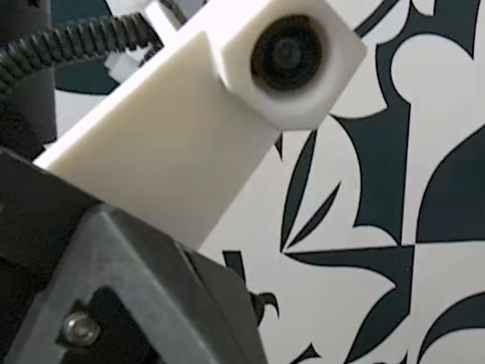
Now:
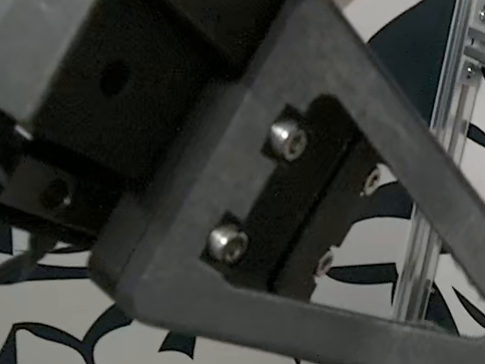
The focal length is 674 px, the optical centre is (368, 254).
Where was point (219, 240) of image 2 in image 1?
moved
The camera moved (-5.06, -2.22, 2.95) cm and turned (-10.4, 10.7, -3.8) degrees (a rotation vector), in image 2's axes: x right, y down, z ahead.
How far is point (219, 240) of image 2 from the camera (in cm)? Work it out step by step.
In image 1: it moved, so can't triangulate
Estimated depth ~ 12.1 cm
